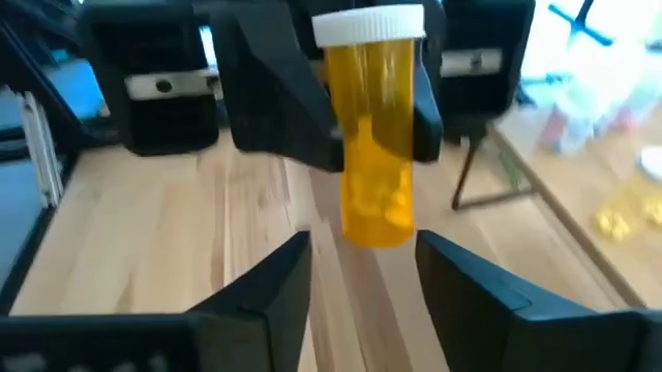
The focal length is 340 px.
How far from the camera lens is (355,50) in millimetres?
79

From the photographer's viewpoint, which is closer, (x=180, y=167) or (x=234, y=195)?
(x=234, y=195)

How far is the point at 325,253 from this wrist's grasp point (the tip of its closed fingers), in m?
0.29

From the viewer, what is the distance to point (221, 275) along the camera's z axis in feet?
1.25

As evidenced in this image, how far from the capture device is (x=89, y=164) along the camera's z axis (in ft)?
1.68

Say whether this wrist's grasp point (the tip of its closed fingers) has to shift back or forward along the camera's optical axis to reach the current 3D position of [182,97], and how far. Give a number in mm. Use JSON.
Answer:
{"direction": "forward", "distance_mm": 34}

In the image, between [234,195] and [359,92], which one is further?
[234,195]

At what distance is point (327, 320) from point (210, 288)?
13.5 centimetres

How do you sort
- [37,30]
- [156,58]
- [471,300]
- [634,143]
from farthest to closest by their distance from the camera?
1. [37,30]
2. [634,143]
3. [156,58]
4. [471,300]

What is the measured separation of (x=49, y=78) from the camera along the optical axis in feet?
1.48

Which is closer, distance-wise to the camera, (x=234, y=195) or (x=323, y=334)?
(x=323, y=334)

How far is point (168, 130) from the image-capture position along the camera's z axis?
147mm

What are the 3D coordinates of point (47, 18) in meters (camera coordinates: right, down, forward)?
(-0.345, -0.199, 0.394)

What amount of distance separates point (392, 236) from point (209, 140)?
10.1cm

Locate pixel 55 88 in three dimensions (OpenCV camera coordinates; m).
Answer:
(-0.393, -0.136, 0.461)

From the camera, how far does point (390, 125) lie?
86 millimetres

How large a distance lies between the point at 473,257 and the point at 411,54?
53 millimetres

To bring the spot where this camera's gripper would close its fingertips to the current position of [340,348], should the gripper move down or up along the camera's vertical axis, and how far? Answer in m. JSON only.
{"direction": "down", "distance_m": 0.140}

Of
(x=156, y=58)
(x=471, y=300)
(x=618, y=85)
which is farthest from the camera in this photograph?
(x=618, y=85)

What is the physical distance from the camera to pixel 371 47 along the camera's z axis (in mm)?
77

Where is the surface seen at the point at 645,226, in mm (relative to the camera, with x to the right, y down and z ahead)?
(219, 29, 237)

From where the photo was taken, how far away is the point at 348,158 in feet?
0.30

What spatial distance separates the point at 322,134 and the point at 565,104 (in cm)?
26.3

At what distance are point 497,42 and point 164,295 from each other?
38.7 cm

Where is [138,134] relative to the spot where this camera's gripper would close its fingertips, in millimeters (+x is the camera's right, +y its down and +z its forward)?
(-97, -41, 34)

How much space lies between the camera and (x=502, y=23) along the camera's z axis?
142 millimetres

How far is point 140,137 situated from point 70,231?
0.39 meters
